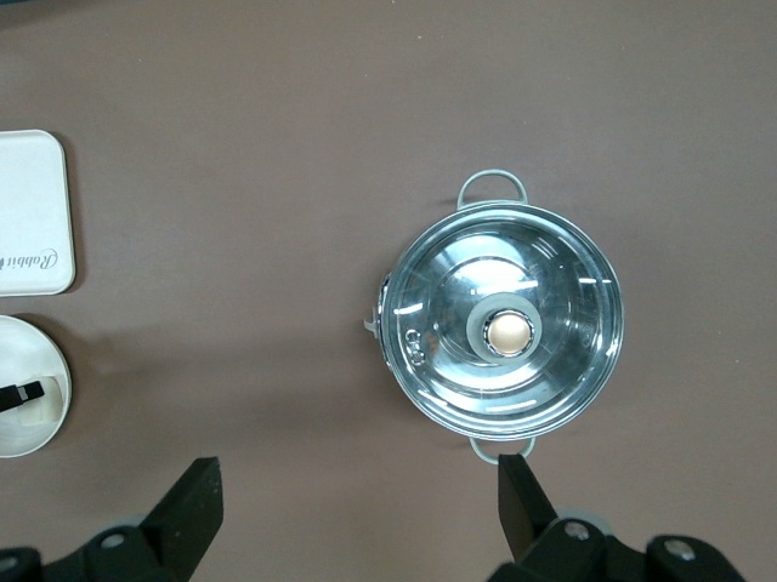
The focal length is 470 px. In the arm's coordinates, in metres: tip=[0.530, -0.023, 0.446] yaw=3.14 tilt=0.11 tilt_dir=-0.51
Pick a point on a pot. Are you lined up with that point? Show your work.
Pot: at (504, 321)
Where the gripper would land: (409, 328)
Gap right in the image ≈ 0.088 m
Gap up in the image ≈ 0.017 m
Image right, in the arm's axes = (cos(yaw), sin(yaw)) = (cos(3.14), sin(3.14)) = (-1.000, 0.002)
Image up, in the arm's axes = (-sin(yaw), cos(yaw)) = (-0.002, -1.000)
Move = gap right · image right + gap up · image up = 0.088 · (-1.000, 0.002) + 0.017 · (-0.002, -1.000) = (-0.088, -0.017) m
Target = tip + move = (0.530, -0.023) + (-0.088, -0.017) = (0.442, -0.040) m
Distance to move = √((-0.088)² + (-0.017)²) = 0.090 m
Lined up (within 0.02 m)? 0.090 ≥ 0.02, so no
